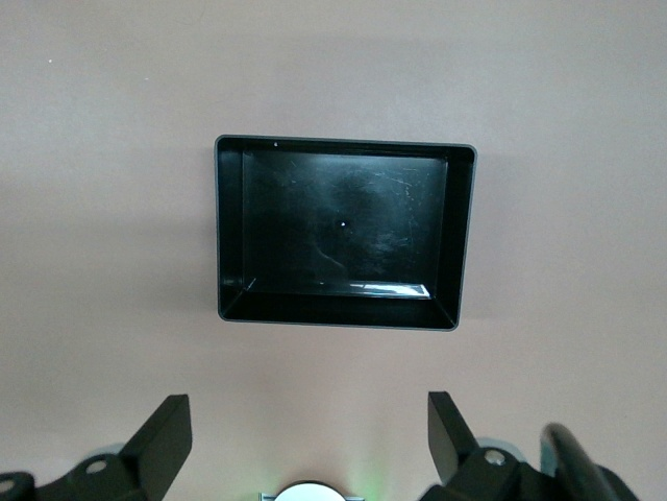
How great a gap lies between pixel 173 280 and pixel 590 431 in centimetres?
73.1

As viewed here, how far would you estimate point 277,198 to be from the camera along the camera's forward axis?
606mm

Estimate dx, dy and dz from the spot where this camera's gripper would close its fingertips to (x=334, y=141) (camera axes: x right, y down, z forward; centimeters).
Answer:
(0.8, -19.7, 33.8)

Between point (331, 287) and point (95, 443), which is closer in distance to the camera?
point (331, 287)

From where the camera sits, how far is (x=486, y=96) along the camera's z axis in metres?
0.567

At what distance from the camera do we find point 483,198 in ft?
1.962

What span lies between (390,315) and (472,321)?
156mm

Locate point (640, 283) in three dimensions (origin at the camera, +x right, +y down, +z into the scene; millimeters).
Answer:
(469, 48, 615)

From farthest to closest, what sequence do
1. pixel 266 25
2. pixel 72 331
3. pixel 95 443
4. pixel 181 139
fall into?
1. pixel 95 443
2. pixel 72 331
3. pixel 181 139
4. pixel 266 25

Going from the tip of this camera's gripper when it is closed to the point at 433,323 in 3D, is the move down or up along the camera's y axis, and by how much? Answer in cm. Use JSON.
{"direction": "down", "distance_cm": 3.7}

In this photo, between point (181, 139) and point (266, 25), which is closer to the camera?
point (266, 25)

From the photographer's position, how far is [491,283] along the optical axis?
62.4 centimetres

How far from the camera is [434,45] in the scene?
0.555 meters

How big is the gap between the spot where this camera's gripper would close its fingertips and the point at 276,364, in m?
0.521

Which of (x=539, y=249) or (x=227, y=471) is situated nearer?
(x=539, y=249)

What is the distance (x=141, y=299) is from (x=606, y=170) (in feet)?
2.412

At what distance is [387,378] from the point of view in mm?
662

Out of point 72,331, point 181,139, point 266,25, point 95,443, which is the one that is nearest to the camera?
point 266,25

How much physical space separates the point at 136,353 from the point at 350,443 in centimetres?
39.1

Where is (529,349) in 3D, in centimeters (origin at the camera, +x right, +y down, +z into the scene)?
(31.1, 15.5, 64.3)

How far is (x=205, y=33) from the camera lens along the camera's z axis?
1.835 ft

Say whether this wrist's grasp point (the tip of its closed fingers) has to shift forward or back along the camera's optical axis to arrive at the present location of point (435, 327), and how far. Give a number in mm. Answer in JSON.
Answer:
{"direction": "forward", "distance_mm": 379}

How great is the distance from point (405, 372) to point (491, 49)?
498 mm

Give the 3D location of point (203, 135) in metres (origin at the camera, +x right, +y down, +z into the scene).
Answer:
(-0.194, -0.171, 0.589)

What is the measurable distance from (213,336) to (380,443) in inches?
13.23

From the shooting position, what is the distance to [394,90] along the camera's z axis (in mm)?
569

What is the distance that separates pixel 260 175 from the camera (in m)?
0.599
